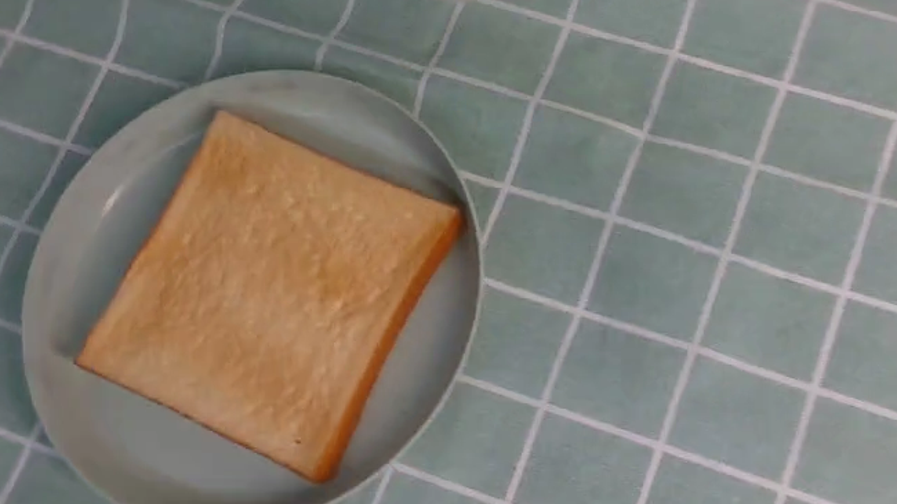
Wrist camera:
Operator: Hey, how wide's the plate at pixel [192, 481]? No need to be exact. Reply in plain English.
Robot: 20 cm
